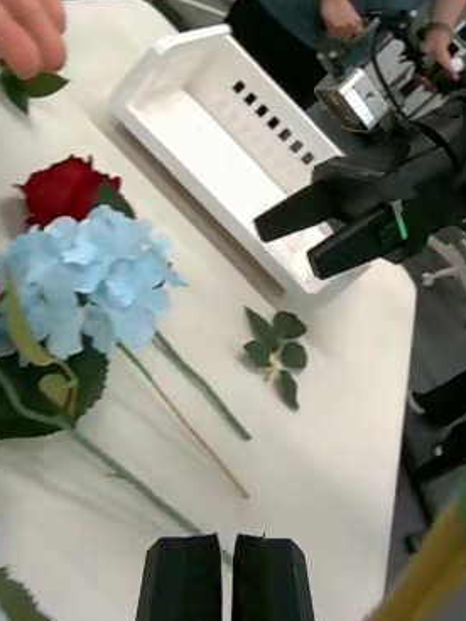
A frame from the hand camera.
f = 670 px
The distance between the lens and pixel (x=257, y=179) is 97.8 centimeters.
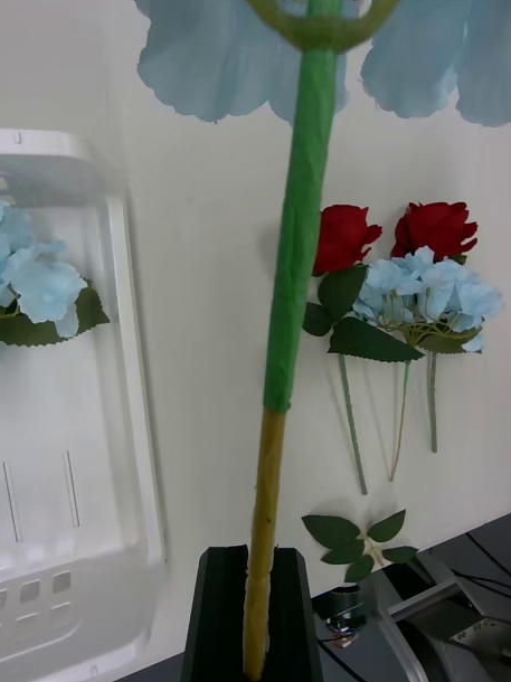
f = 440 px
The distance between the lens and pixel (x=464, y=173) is 53.9 centimeters.
